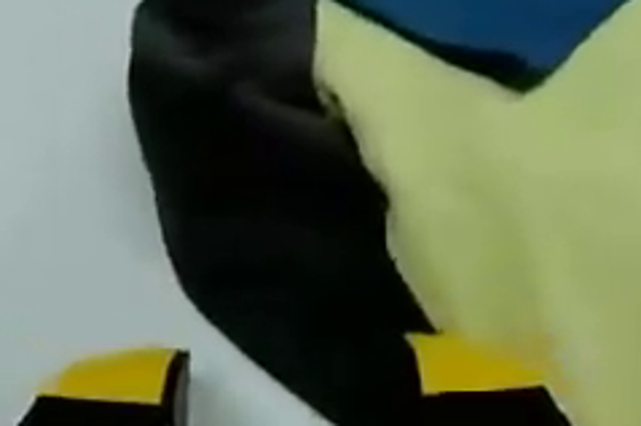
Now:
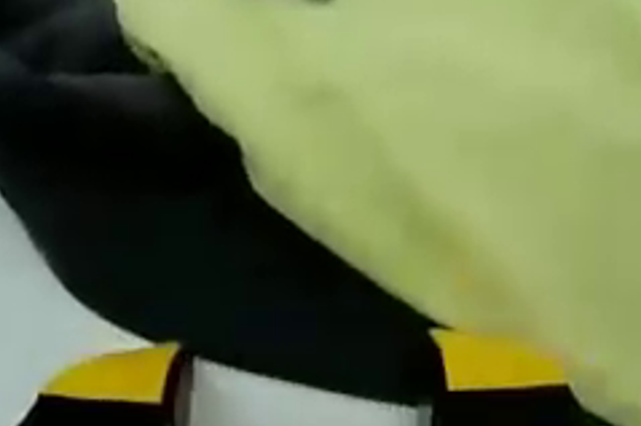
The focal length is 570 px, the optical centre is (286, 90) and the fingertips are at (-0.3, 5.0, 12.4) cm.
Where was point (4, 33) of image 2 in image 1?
[200, 43]
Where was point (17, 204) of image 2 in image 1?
[161, 198]
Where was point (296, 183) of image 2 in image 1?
[429, 254]
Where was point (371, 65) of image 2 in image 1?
[540, 167]
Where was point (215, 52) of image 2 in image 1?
[395, 114]
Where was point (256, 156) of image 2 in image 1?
[400, 220]
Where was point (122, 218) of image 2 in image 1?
[252, 238]
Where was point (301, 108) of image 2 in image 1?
[458, 188]
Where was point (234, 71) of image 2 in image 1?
[407, 136]
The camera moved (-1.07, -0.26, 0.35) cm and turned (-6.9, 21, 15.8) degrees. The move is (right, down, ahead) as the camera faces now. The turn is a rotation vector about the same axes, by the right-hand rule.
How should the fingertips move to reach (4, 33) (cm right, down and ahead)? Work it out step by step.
Match in image 1: (200, 43)
Lens distortion: too large to triangulate
Depth ≈ 14.8 cm
Right of the camera ≈ -8.1 cm
Down from the camera ≈ -1.6 cm
From the fingertips = (right, down, depth) - fingertips = (-8.1, -1.6, 14.8) - (-0.3, 5.0, 12.4) = (-7.8, -6.6, 2.4) cm
Would closing now pinch that exact spot? no
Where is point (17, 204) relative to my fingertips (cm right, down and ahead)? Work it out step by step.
Match in image 1: (161, 198)
Lens distortion: too large to triangulate
Depth ≈ 13.4 cm
Right of the camera ≈ -7.0 cm
Down from the camera ≈ 3.0 cm
From the fingertips = (right, down, depth) - fingertips = (-7.0, 3.0, 13.4) - (-0.3, 5.0, 12.4) = (-6.7, -2.0, 1.0) cm
Would closing now pinch that exact spot? no
